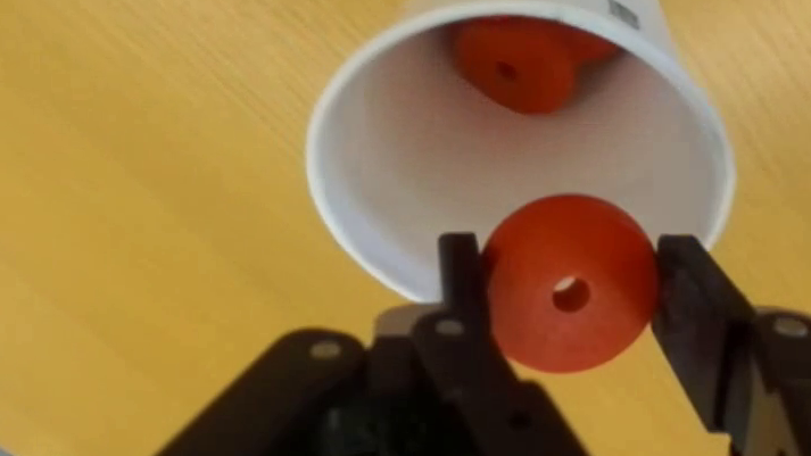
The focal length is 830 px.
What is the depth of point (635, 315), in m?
0.163
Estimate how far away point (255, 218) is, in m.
0.349
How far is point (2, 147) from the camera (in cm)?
35.0
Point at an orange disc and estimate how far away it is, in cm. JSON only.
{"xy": [565, 253], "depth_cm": 15.8}
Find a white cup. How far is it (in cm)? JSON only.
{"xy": [429, 159], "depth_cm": 22.4}
